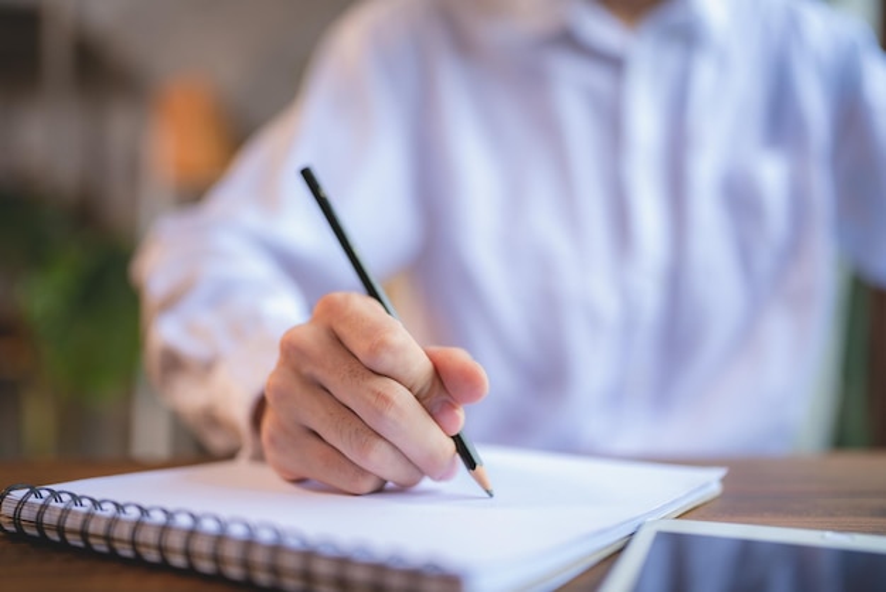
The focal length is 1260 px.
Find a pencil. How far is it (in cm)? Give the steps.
Position in the image: (384, 300)
Endpoints: (305, 167), (491, 496)
Apparent size = √((491 - 305)² + (496 - 167)²) = 378 px
Physical size ≈ 16.0 cm
Distance = focal length × physical size / apparent size = 1260 × 16.0 / 378 = 53.3 cm
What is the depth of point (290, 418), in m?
0.558
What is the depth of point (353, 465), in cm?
53.5
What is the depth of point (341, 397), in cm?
53.0
